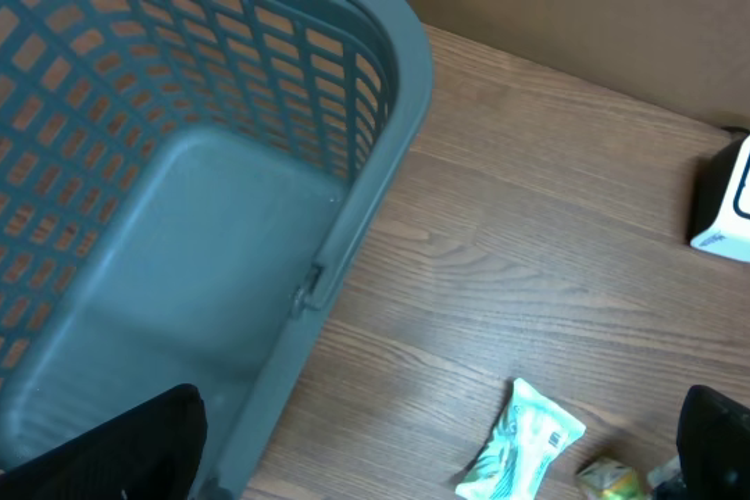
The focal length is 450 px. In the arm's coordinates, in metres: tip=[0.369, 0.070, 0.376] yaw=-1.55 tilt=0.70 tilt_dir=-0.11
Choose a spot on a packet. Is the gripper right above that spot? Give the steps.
Packet: pixel (538, 429)
Going straight down, the gripper lands at: (391, 371)
Error right in the image ~ 0.143 m
Error up in the image ~ -0.053 m
Image right, in the arm's axes = (cos(yaw), sin(yaw)) = (cos(-1.55), sin(-1.55)) = (0.021, -1.000)
Image up, in the arm's axes = (-sin(yaw), cos(yaw)) = (1.000, 0.021)
Move = error right * image right + error up * image up = 0.143 * (0.021, -1.000) + (-0.053) * (1.000, 0.021) = (-0.050, -0.144) m
Target = tip + move = (0.369, 0.070) + (-0.050, -0.144) = (0.319, -0.074) m
Length of the move = sqrt((-0.050)**2 + (-0.144)**2) = 0.152 m
Lined up (within 0.02 m)? 0.152 >= 0.02, so no
